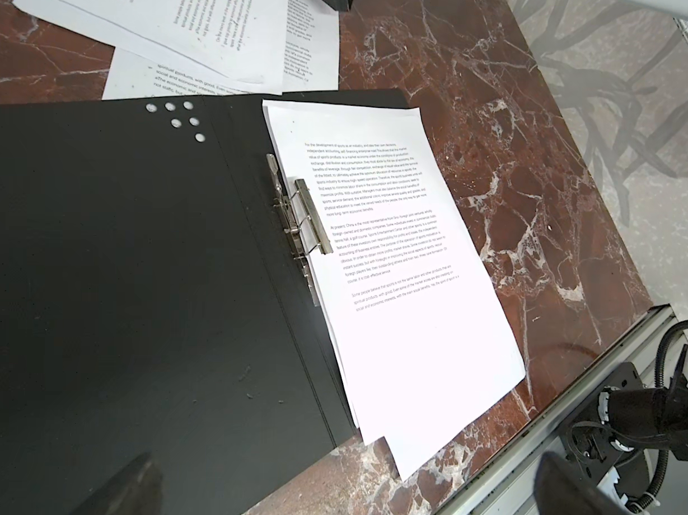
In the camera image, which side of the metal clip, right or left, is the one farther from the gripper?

Left.

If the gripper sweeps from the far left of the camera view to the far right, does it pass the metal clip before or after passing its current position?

Before.

